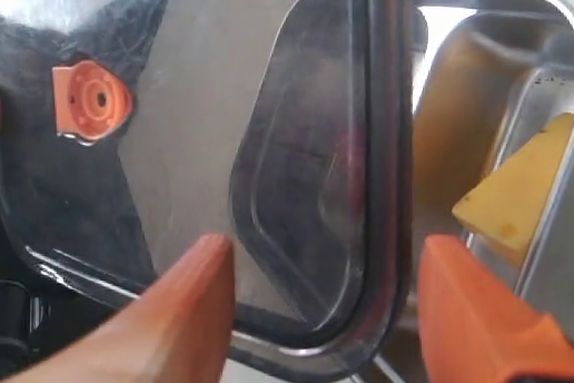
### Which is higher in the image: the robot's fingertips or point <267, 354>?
the robot's fingertips

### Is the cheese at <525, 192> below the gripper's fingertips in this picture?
no

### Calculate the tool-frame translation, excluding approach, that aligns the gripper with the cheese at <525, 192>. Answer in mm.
74 mm right, then 23 mm down

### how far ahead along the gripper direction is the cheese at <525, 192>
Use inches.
approx. 3.3 in

